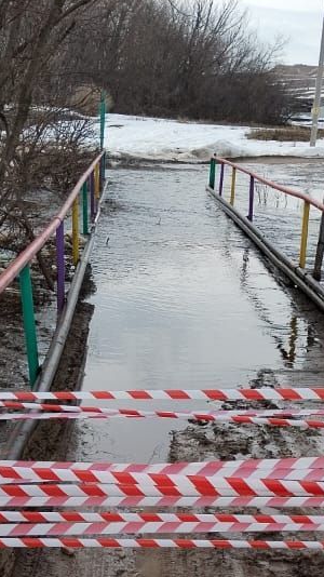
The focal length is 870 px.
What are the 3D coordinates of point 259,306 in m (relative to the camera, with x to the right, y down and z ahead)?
(1.02, 0.19, 9.12)

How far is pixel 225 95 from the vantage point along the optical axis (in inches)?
2402

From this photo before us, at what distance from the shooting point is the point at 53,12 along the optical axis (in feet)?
30.2

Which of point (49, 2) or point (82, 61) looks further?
point (82, 61)

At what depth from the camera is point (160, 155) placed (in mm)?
33748

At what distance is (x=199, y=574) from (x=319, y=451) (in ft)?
4.82

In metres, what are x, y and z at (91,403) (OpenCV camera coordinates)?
(-0.48, 0.77, 5.83)

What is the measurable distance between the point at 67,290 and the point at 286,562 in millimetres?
5678

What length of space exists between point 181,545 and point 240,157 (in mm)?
32012

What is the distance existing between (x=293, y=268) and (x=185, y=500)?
7.97 m

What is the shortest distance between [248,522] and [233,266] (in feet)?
27.9

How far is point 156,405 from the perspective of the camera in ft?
18.6

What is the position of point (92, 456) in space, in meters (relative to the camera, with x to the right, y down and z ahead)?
(-0.40, 0.95, 4.90)

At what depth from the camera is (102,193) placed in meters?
19.8

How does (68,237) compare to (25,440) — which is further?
(68,237)

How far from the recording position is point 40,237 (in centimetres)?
653

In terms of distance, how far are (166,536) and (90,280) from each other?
21.2 feet

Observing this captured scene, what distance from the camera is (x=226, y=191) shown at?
22560mm

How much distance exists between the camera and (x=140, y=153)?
3362cm

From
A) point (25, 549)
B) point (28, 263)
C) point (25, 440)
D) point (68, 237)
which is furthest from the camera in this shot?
point (68, 237)

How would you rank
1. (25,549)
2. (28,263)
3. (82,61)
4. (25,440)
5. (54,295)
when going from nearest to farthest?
(25,549) < (25,440) < (28,263) < (54,295) < (82,61)

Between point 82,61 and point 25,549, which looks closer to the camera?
point 25,549

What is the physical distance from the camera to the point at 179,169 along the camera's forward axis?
29.9m
